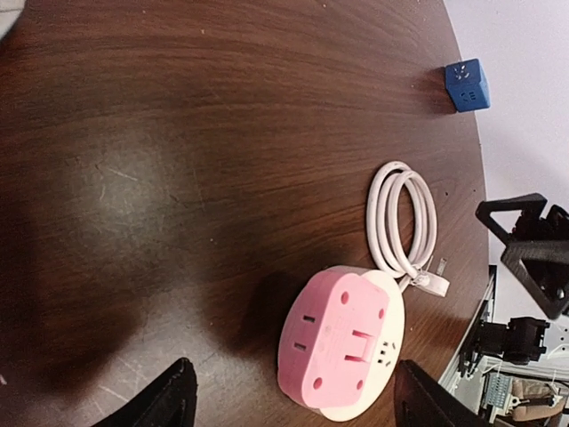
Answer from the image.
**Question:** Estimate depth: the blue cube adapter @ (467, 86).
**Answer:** 36.1 cm

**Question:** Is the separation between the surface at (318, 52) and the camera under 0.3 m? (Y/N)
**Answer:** Y

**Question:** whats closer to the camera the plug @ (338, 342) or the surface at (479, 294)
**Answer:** the plug @ (338, 342)

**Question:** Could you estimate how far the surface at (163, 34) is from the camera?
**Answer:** 11.3 cm

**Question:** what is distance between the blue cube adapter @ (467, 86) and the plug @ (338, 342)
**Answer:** 42.1 cm

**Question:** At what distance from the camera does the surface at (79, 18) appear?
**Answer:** 8.5 cm

